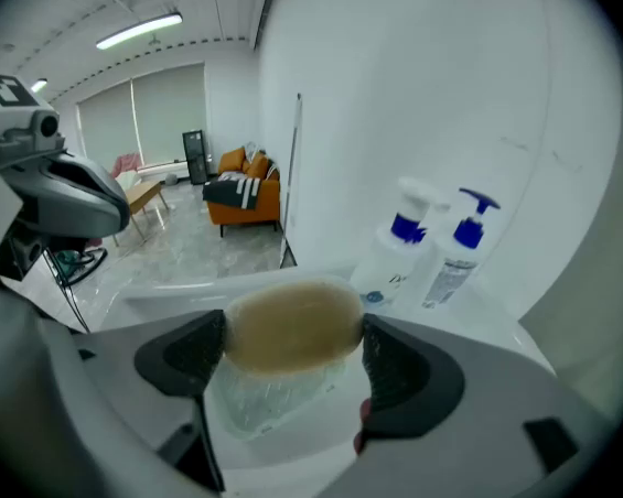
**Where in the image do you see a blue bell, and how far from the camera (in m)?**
I can't find the blue bell in this picture.

**Could you estimate how far point (239,115) is from the camera in m? A rough figure will do.**
2.55 m

**At which pixel can you see any soap, and how far away, in m?**
(292,324), 0.08 m

**Based on this photo, what's the distance between point (207,210) and point (405,99) in m? A rough figure will do.**
2.37 m

